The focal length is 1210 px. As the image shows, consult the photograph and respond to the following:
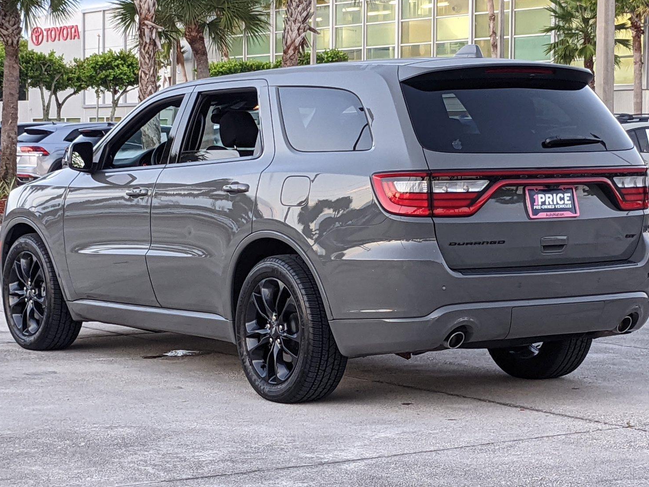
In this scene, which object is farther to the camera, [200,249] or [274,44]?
[274,44]

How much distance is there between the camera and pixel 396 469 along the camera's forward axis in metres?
4.83

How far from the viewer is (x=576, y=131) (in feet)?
20.2

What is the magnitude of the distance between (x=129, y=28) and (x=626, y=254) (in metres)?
29.4

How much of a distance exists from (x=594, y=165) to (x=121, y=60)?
6501 cm

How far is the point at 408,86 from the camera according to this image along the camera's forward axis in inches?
234

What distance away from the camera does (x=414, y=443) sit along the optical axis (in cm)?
531

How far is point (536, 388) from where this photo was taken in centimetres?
668

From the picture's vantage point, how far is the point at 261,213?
20.3ft

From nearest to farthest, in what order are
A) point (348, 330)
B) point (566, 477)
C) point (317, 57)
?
point (566, 477) → point (348, 330) → point (317, 57)

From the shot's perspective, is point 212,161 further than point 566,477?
Yes

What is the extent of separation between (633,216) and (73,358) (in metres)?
3.63

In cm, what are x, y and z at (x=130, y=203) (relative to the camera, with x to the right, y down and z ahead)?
(-114, -23, 714)

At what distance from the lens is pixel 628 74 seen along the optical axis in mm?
52038

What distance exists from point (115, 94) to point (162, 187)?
66954 millimetres

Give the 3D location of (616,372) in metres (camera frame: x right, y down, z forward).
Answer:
(1.72, 0.76, 7.16)

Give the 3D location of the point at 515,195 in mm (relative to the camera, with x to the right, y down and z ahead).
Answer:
(912, -227, 5787)

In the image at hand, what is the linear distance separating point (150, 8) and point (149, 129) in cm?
1706

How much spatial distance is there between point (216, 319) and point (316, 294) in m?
0.83

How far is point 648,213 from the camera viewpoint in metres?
6.43

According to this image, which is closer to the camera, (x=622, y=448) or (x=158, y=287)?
(x=622, y=448)

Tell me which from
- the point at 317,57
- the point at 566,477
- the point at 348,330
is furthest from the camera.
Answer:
the point at 317,57

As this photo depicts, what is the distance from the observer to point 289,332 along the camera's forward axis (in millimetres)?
6203
